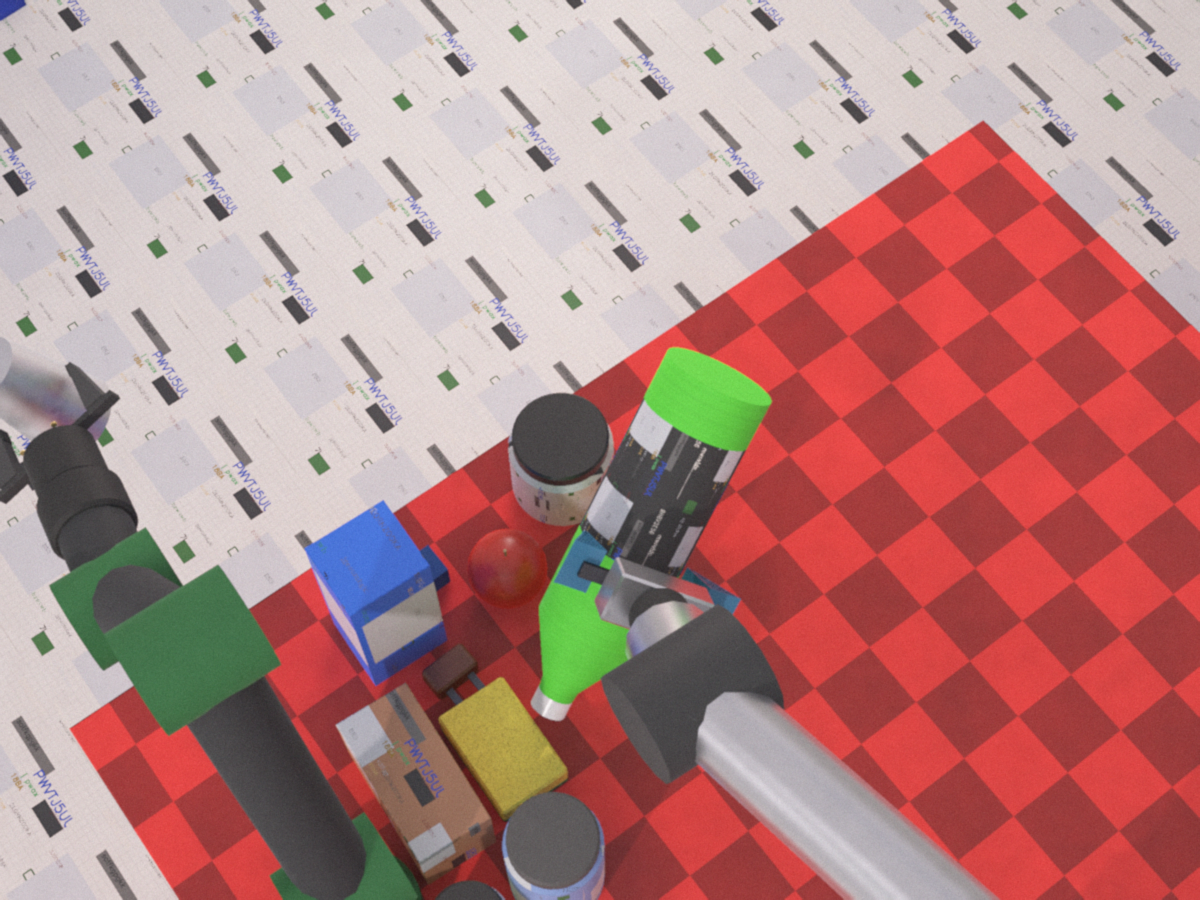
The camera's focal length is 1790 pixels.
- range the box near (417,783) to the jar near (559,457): 0.29 meters.
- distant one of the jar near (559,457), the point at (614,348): The point at (614,348).
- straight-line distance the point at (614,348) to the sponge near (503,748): 0.98 meters.
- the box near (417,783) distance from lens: 1.37 meters.
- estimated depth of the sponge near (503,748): 1.43 meters.
